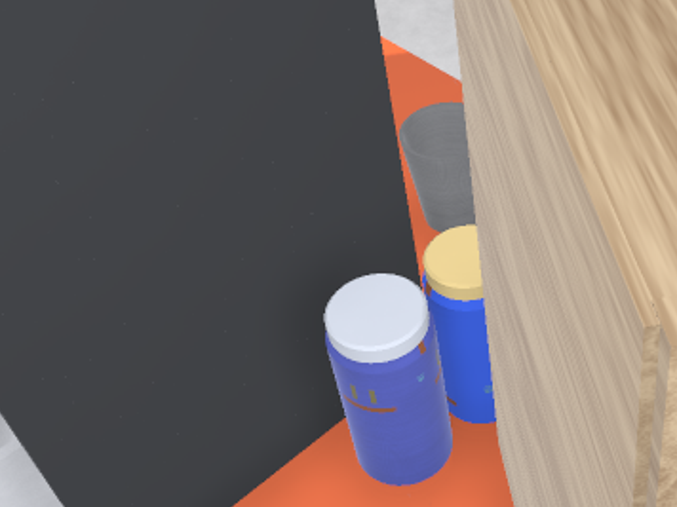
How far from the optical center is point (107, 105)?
488mm

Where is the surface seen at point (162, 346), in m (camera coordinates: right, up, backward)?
(-0.099, -0.053, -0.586)

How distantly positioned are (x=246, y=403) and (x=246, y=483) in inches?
2.88

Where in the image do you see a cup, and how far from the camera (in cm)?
(440,175), 80.0 cm

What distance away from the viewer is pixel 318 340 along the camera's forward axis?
676 mm

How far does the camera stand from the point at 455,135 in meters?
0.852

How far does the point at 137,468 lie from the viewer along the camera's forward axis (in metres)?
0.622

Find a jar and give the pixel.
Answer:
(390, 378)

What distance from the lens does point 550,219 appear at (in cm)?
29.7

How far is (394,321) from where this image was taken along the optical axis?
23.59 inches

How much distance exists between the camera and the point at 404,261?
69.4 cm

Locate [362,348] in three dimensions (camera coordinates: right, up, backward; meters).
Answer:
(0.014, -0.055, -0.590)

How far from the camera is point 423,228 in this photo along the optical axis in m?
0.867
